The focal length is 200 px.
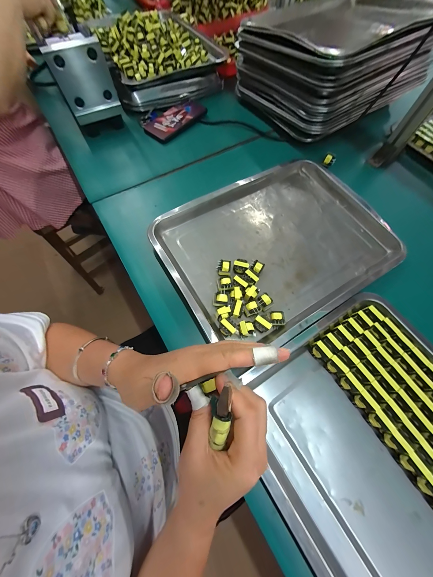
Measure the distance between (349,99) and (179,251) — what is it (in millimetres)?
449

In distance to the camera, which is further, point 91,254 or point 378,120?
point 91,254

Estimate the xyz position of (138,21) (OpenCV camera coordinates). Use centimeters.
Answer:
(-19.3, -66.1, 50.8)

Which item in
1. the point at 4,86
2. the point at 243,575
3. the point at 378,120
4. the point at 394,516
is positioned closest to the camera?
the point at 394,516

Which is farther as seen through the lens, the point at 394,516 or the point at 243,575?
the point at 243,575

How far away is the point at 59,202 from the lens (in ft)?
2.142

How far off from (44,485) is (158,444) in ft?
0.600

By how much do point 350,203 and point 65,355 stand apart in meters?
0.556

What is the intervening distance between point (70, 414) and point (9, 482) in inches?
2.81

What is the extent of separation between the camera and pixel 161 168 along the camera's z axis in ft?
1.441

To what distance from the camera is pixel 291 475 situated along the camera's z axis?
23.6 cm

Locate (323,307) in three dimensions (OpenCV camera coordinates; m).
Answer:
(0.159, 0.028, 0.303)

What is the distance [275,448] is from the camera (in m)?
0.247

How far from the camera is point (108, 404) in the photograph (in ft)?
1.049

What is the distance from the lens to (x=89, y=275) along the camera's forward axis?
44.19 inches

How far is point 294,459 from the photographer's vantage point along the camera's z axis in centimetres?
24.3

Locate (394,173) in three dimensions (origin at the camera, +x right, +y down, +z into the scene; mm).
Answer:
(429, -276, 493)

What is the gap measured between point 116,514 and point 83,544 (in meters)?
0.045

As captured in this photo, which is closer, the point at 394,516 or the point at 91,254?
the point at 394,516

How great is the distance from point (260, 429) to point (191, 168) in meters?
0.487

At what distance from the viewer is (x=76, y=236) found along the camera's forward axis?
1.205 m

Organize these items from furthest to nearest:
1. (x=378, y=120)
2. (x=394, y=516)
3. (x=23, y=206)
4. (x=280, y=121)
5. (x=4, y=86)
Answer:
(x=23, y=206)
(x=378, y=120)
(x=280, y=121)
(x=4, y=86)
(x=394, y=516)

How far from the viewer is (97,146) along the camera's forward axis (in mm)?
512
